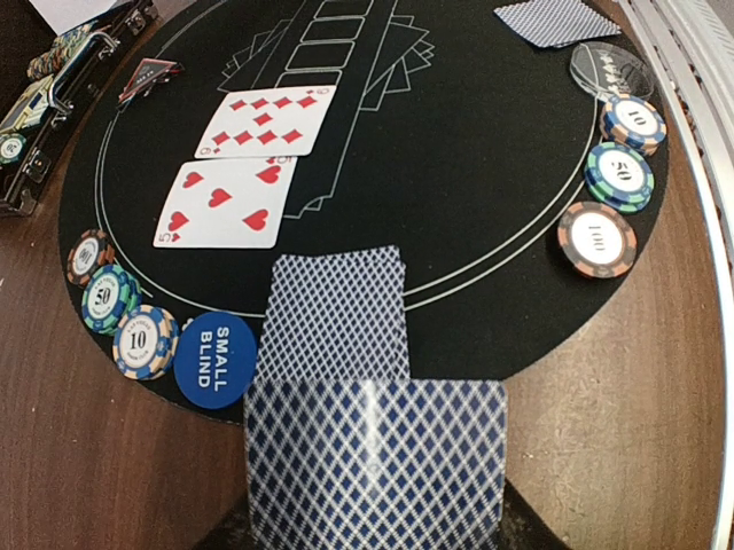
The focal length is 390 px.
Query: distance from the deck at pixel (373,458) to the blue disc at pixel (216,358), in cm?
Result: Somewhere around 12.8 centimeters.
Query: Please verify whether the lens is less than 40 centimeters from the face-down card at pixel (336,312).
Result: yes
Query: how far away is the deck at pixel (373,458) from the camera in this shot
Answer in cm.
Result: The camera is 6.8 centimeters from the deck at pixel (373,458).
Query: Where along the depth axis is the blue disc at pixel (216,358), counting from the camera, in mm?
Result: Depth: 171 millimeters.
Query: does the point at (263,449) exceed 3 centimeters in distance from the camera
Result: yes
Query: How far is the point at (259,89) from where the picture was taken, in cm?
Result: Around 23.9 centimeters.
